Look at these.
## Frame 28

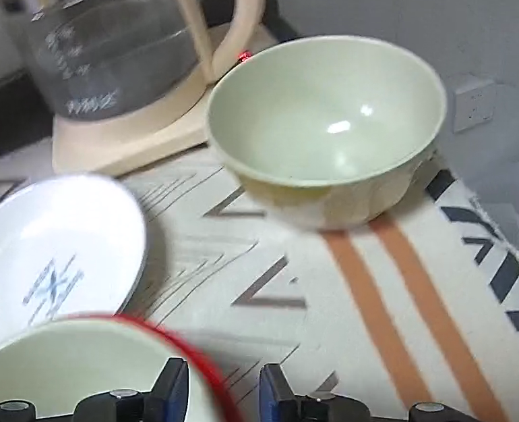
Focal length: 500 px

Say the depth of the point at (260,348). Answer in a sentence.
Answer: Its depth is about 27.5 centimeters.
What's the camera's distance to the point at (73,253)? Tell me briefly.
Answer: Maybe 34.6 centimeters.
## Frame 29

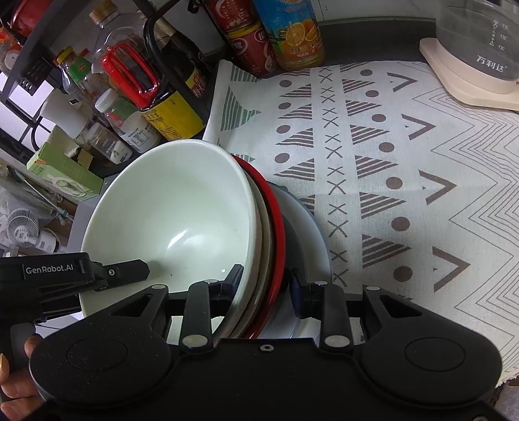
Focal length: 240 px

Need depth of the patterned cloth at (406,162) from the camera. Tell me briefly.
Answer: Depth: 21.8 centimeters.
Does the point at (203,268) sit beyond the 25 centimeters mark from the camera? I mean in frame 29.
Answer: no
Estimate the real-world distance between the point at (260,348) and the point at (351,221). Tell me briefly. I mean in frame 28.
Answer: Just about 9.1 centimeters.
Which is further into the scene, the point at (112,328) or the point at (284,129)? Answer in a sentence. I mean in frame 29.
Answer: That would be the point at (284,129).
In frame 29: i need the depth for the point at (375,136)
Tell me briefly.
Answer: Looks like 24.1 centimeters.
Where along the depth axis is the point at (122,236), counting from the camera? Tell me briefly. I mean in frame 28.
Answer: Estimated at 33.3 centimeters.
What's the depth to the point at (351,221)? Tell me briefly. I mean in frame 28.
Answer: Depth: 29.4 centimeters.
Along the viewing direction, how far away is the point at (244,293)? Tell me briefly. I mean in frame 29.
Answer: Maybe 9.5 centimeters.
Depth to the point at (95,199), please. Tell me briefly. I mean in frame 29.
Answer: 40.7 centimeters, roughly.
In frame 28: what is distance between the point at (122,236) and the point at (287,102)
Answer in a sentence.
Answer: It comes to 15.0 centimeters.
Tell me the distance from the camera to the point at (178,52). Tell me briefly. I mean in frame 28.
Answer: Depth: 36.3 centimeters.
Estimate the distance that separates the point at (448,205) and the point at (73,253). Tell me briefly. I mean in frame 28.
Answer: About 26.3 centimeters.
